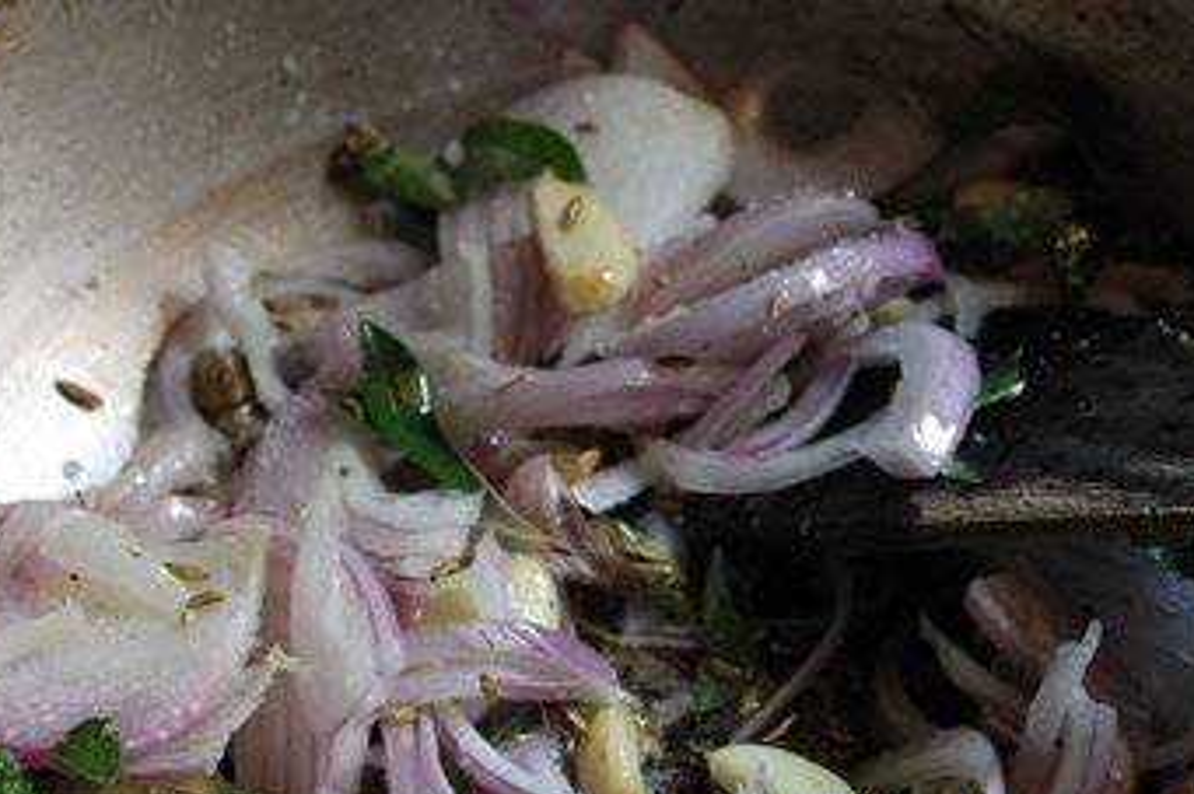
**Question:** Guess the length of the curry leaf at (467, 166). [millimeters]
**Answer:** It measures roughly 32 mm.

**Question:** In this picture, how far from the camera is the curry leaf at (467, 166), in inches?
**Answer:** Its depth is about 18.1 in.

